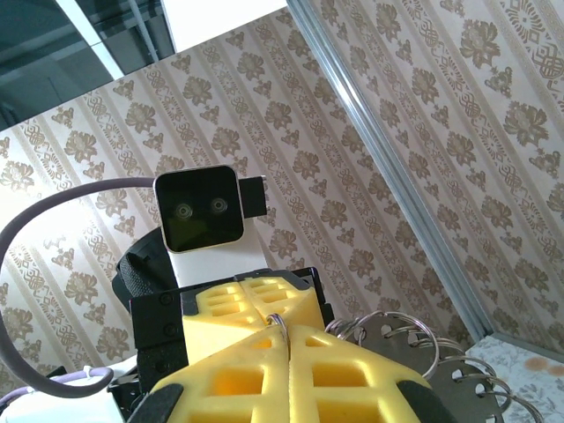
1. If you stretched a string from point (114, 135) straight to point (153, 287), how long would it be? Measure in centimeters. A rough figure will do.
They're about 63 cm apart.
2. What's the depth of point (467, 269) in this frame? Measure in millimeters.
Estimated at 807 mm.
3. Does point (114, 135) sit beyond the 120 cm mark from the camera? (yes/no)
no
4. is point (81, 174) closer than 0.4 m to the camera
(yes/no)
no
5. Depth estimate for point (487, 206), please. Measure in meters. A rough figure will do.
Roughly 0.65 m.
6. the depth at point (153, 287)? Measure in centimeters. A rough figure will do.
24 cm.
